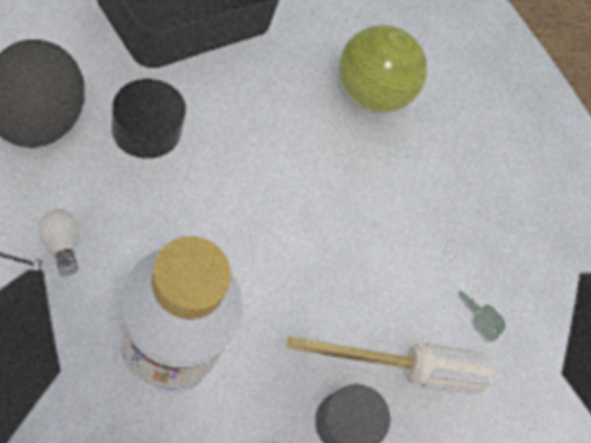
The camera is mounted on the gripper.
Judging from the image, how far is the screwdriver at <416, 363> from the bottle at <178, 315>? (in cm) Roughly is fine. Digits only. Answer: 17
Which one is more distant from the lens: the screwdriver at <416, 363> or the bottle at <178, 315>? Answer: screwdriver
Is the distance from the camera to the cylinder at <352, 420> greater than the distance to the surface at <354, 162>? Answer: no
